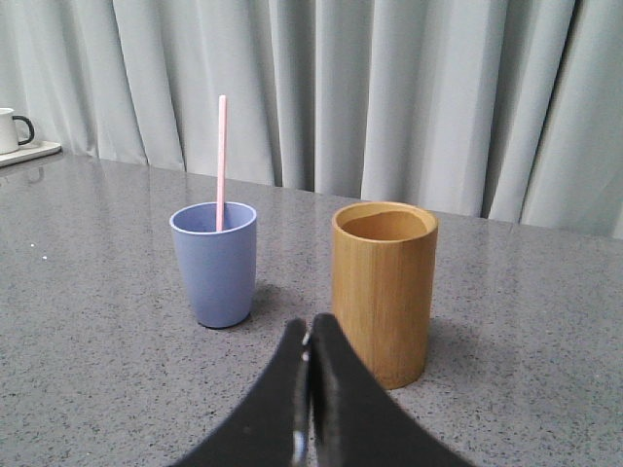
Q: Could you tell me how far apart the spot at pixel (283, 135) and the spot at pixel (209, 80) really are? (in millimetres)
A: ~161 millimetres.
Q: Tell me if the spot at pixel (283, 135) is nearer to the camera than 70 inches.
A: Yes.
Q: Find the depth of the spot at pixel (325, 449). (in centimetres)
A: ~8.1 centimetres.
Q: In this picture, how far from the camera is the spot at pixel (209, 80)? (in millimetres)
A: ~830 millimetres.
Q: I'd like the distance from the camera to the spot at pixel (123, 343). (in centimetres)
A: ~43.5 centimetres.
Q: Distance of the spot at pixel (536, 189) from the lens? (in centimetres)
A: ~66.4 centimetres.
